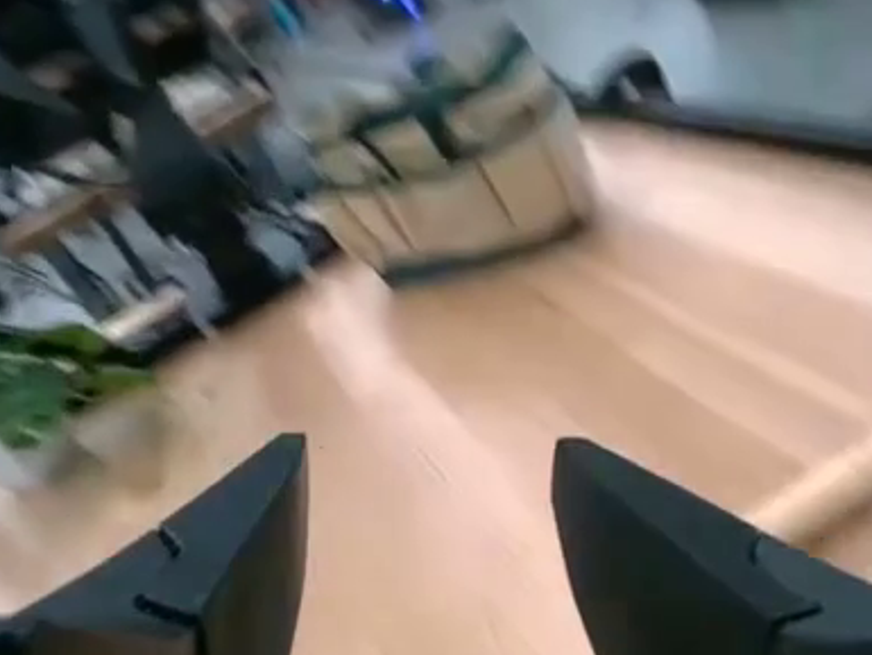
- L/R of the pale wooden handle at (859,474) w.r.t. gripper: right
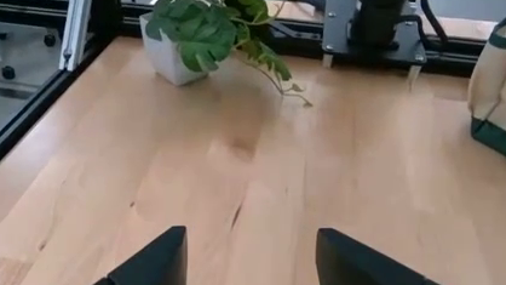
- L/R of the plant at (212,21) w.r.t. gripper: left
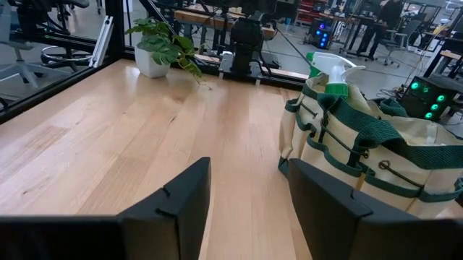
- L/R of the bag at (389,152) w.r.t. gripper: right
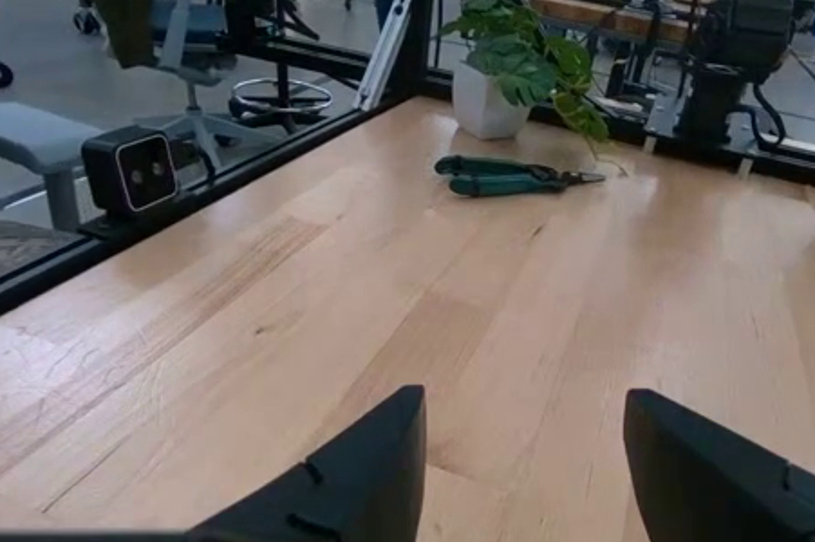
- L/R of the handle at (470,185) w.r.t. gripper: left
